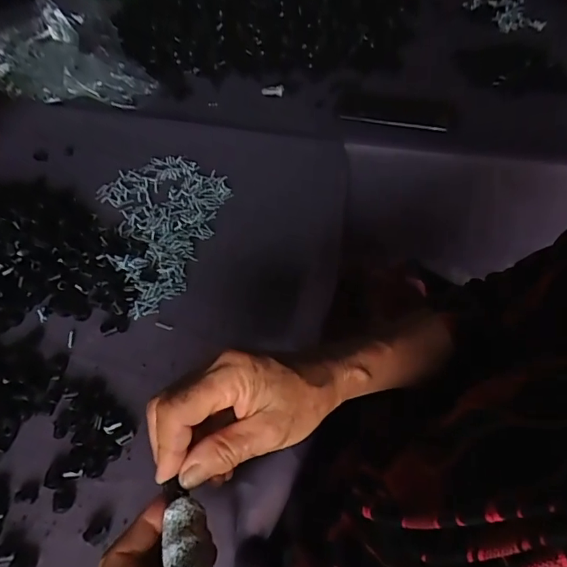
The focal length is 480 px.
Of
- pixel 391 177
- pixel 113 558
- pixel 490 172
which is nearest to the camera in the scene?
pixel 113 558

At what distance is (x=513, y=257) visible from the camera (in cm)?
75.2

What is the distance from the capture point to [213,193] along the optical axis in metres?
0.570

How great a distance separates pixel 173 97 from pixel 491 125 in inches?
19.12

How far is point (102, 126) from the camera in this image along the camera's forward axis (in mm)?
666

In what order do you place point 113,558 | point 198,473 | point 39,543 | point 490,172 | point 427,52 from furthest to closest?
point 427,52 > point 490,172 > point 39,543 > point 198,473 > point 113,558

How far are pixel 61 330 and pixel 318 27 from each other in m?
0.714

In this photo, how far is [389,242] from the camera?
82.9 cm

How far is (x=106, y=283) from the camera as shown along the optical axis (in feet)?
1.570

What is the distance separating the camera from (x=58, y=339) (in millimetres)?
440

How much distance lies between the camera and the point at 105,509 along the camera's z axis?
1.142 ft

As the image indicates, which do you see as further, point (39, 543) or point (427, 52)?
point (427, 52)

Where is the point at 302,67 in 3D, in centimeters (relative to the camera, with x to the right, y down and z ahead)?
(3.2, -35.8, 79.6)

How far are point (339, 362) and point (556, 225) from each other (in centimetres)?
53.6

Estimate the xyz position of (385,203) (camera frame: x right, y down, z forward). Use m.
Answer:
(0.160, -0.125, 0.745)

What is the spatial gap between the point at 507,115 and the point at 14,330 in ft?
2.312

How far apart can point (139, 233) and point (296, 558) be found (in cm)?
35.4

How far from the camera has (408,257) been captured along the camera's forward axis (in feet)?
2.780

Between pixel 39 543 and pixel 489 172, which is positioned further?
pixel 489 172

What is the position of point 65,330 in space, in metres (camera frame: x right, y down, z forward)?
(-0.199, 0.043, 0.447)

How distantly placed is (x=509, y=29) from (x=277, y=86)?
1.443ft

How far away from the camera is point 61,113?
70.8 cm

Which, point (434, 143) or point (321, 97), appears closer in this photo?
point (434, 143)
